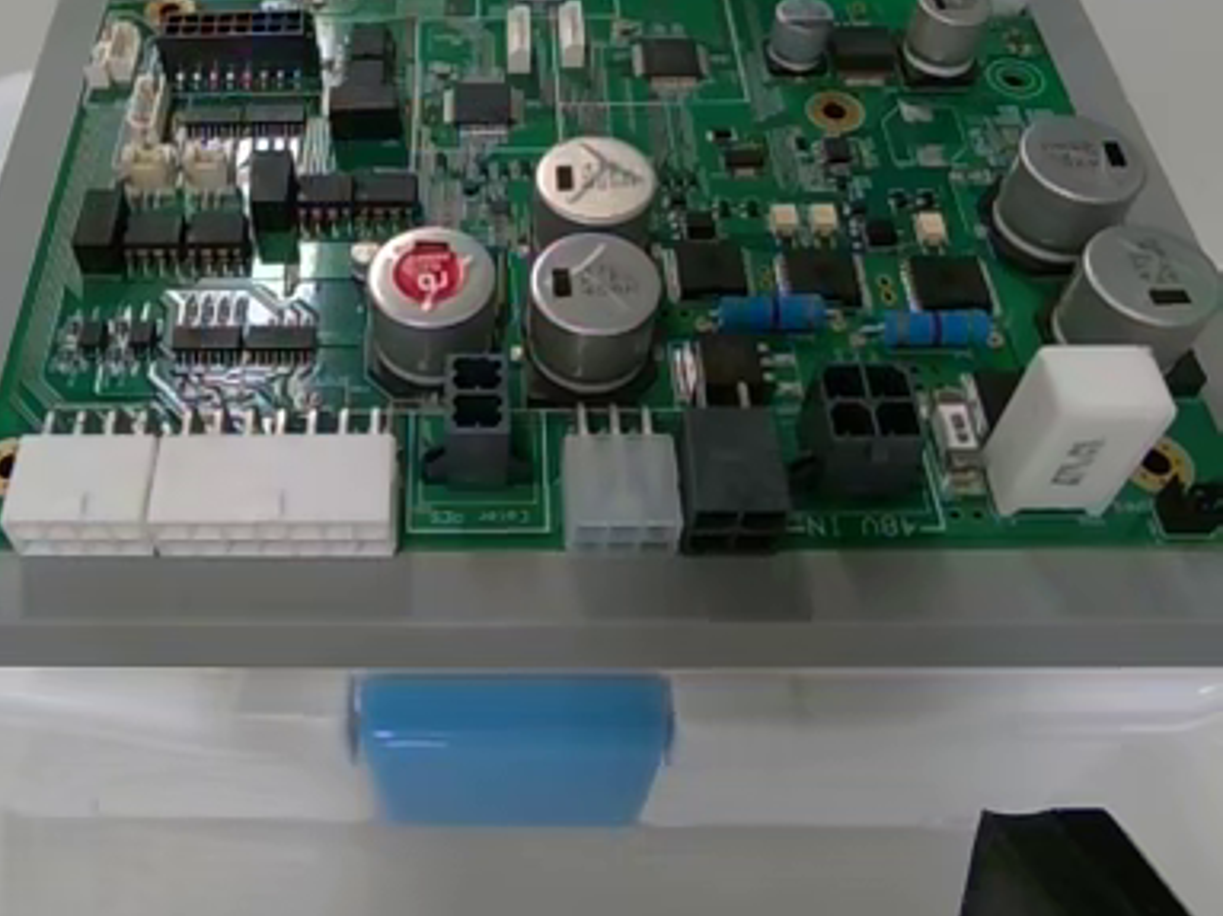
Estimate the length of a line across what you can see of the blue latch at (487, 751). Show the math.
True size ≈ 5.1 cm
Edges: (352, 751), (668, 751)
Size in pixels = 668 - 352 = 316 px
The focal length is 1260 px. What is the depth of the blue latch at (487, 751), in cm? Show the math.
Depth = focal length · true size / size in pixels = 1260 · 5.1 / 316 = 20.3 cm
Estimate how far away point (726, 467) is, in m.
0.157
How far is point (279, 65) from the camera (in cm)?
22.2
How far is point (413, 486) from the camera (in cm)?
17.2
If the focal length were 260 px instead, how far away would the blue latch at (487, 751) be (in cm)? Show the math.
Depth = focal length · true size / size in pixels = 260 · 5.1 / 316 = 4.2 cm
